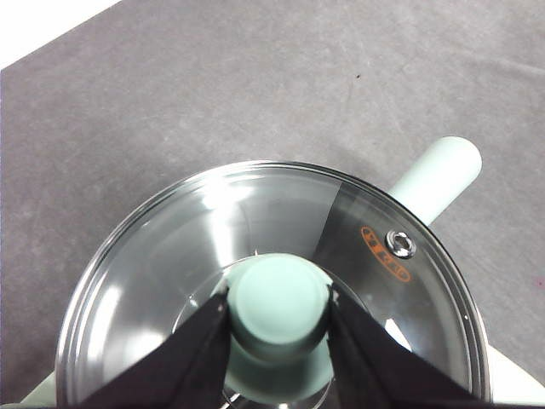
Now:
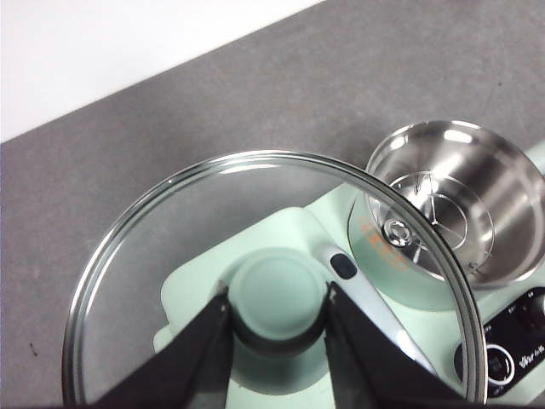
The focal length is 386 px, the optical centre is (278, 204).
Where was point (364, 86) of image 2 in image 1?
[174, 117]
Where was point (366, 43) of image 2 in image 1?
[171, 56]
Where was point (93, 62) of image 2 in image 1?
out of view
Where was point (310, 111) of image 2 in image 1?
[94, 173]
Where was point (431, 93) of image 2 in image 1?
[271, 107]
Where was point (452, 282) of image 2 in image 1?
moved
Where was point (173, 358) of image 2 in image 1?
on the gripper
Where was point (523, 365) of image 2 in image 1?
out of view
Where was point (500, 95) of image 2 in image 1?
[361, 90]
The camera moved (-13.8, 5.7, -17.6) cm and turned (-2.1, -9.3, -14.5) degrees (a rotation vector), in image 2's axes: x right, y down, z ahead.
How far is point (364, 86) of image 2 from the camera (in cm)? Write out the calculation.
In image 1: (174, 117)
Lens distortion: small
Corrected for the turn = (174, 117) rotated by (2.1, 9.3, 14.5) degrees = (264, 89)
Parallax in x = 264 − 364 = -100 px
Pixels from centre = 264 − 278 = -14 px
Depth = (focal length × move right − pixels from centre × move ahead) ÷ parallax = (386 × (-13.8) − (-14) × (-17.6)) ÷ (-100) = (-5326.8 − 246.4) ÷ (-100) = -5573.2 ÷ (-100) = 55.7 cm
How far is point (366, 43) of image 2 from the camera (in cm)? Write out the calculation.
In image 1: (171, 56)
Lens distortion: small
Corrected for the turn = (171, 56) rotated by (2.1, 9.3, 14.5) degrees = (276, 29)
Parallax in x = 276 − 366 = -90 px
Pixels from centre = 276 − 278 = -2 px
Depth = (focal length × move right − pixels from centre × move ahead) ÷ parallax = (386 × (-13.8) − (-2) × (-17.6)) ÷ (-90) = (-5326.8 − 35.2) ÷ (-90) = -5362 ÷ (-90) = 59.6 cm
